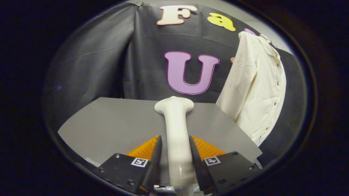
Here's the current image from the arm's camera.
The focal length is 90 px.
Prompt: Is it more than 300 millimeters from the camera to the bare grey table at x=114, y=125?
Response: No

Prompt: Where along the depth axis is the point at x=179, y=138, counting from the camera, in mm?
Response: About 130 millimeters

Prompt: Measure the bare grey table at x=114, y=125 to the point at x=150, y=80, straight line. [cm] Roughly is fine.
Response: About 41 centimeters

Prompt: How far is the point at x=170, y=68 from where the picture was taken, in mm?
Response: About 487 millimeters

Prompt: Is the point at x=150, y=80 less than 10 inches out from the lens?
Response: No

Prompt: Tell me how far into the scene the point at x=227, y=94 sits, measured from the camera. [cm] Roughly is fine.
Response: About 26 centimeters

